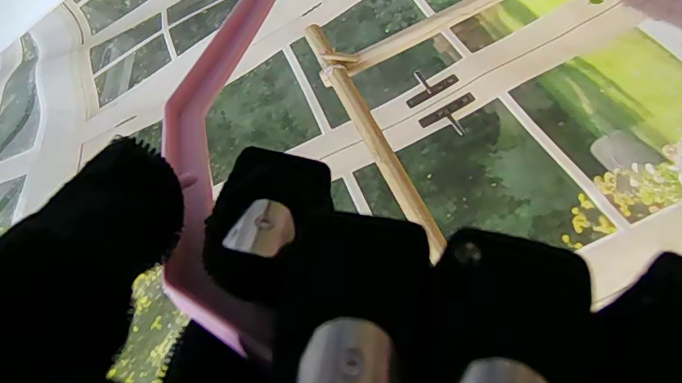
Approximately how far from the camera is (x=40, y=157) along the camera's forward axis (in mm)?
796

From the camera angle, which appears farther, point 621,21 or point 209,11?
point 209,11

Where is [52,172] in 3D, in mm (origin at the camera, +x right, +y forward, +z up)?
(-454, 768, 30)

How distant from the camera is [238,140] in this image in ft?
2.32

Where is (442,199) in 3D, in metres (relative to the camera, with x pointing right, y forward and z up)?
(0.109, 0.570, -0.007)

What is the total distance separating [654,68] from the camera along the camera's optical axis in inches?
23.19

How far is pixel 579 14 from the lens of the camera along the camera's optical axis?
658mm

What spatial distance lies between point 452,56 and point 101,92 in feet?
1.92

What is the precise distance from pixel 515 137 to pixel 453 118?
0.08 m

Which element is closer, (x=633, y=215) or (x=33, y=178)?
(x=633, y=215)

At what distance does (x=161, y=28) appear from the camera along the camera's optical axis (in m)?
0.88

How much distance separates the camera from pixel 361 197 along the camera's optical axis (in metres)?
0.60

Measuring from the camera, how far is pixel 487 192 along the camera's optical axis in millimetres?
559

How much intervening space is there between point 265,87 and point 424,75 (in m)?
0.23

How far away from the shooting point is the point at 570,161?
0.55 m

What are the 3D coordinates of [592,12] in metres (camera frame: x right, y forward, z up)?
(0.313, 0.654, 0.226)

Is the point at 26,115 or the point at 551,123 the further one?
the point at 26,115

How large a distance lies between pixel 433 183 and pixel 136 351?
0.38 m

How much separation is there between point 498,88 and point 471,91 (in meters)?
0.03

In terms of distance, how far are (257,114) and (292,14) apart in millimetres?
199

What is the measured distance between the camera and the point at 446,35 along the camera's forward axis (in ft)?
2.30
